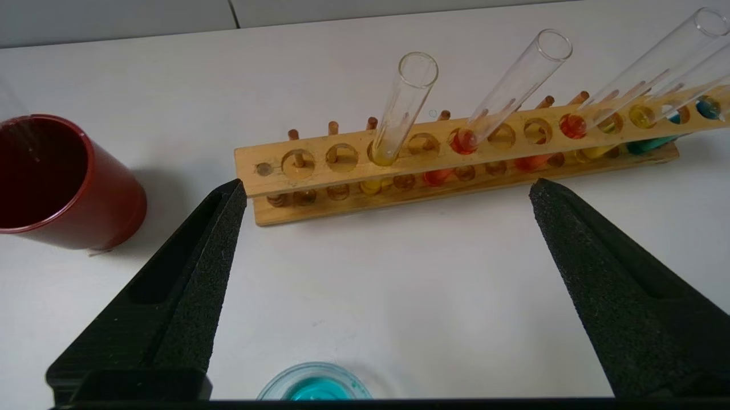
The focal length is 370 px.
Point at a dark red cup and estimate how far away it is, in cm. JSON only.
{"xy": [51, 181], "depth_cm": 28.6}
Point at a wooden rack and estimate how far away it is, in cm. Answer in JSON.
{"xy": [320, 197], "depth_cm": 33.1}
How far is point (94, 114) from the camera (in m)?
0.351
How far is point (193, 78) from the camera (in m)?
0.371
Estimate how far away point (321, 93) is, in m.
0.376
